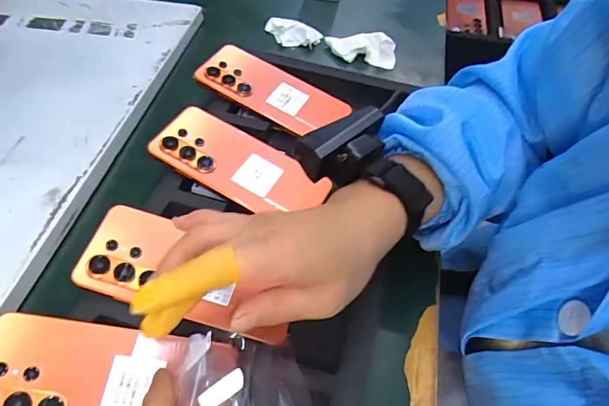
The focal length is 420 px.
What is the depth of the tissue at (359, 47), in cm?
56.1
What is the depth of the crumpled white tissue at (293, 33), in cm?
57.9
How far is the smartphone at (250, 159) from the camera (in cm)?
40.3
